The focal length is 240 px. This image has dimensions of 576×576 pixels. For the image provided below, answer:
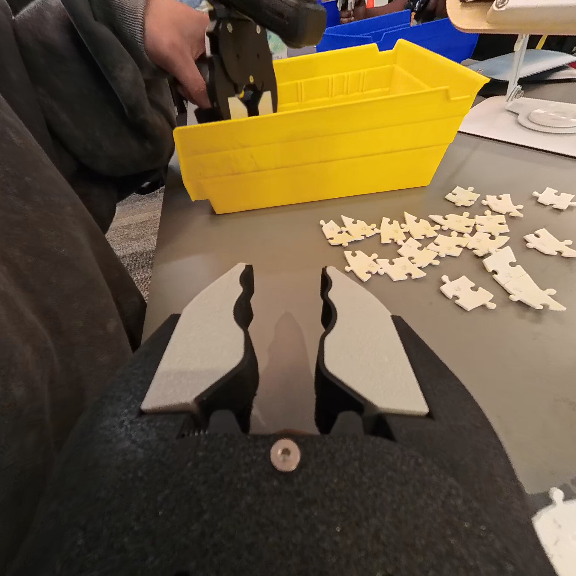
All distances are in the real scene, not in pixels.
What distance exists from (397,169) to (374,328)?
256 mm

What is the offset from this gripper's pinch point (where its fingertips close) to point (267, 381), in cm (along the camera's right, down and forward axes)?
(-1.4, 7.8, 3.2)

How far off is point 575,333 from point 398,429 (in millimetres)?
210

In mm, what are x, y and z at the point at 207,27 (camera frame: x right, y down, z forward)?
(-74, -240, 222)

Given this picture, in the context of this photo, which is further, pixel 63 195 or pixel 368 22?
pixel 368 22

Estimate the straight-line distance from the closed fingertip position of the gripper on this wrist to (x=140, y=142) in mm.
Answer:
271

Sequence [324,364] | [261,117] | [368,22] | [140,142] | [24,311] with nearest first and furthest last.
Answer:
[324,364], [24,311], [261,117], [140,142], [368,22]

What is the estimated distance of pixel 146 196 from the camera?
174.0 cm

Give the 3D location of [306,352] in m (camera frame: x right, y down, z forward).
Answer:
(0.014, 0.049, 0.185)

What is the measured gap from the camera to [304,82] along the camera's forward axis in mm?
358

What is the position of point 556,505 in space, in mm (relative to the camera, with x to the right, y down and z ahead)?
(124, 101, 112)

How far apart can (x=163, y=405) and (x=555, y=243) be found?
32.2cm

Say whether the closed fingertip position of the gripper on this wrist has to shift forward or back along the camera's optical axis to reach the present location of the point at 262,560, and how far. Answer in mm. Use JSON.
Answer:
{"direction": "back", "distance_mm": 106}

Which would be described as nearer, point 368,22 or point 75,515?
point 75,515

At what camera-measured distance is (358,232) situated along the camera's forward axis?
0.842 feet

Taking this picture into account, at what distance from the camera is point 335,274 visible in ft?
0.381

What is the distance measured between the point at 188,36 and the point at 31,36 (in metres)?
0.133

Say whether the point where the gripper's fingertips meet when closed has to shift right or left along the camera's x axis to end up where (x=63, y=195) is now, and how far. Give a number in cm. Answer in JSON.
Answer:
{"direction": "left", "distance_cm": 15.2}

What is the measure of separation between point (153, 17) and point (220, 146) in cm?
13.2

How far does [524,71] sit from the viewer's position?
42.0 centimetres

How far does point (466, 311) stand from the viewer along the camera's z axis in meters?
0.190

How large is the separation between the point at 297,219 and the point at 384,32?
48.8 cm

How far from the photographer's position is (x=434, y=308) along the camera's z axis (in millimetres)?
196

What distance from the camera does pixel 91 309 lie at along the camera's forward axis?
0.507 feet

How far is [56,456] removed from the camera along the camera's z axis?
0.122m

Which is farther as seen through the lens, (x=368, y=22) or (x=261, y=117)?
(x=368, y=22)

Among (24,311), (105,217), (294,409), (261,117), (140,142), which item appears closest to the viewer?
(24,311)
